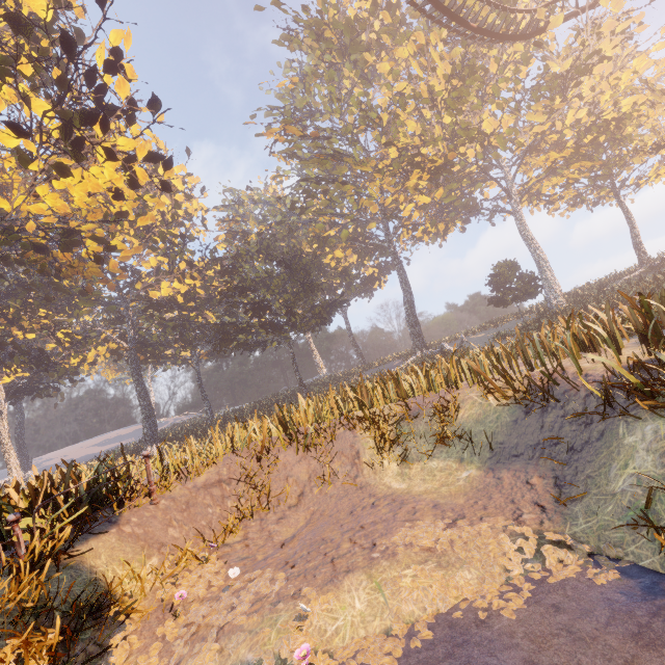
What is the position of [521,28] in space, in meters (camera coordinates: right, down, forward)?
(17.34, -27.95, 30.58)

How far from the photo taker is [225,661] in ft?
11.9

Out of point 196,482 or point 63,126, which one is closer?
point 196,482

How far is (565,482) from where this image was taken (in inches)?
172

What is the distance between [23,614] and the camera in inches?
159

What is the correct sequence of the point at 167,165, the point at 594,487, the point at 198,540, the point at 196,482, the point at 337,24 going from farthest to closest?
the point at 337,24, the point at 167,165, the point at 196,482, the point at 198,540, the point at 594,487

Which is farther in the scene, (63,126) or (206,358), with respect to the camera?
(206,358)

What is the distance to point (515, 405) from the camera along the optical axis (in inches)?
262

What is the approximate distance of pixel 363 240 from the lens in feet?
157

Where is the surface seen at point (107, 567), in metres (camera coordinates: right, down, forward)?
(-3.46, 3.62, 5.12)

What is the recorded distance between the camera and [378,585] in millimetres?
3959

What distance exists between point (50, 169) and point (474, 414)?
23.0 meters

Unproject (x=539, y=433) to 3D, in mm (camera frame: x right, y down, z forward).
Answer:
(3609, 1764, 5789)

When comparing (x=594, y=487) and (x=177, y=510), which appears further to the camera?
(x=177, y=510)

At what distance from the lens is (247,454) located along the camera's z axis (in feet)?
27.9

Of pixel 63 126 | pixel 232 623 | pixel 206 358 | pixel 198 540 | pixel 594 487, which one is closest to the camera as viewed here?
pixel 232 623

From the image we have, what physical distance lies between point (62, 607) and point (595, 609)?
20.3 ft

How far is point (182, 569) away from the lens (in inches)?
210

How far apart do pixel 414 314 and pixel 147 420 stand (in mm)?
30921

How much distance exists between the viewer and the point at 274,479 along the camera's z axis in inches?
310

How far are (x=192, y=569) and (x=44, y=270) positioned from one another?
69.5 feet

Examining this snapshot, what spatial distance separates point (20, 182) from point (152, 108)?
246 inches

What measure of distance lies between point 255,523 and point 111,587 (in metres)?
2.53
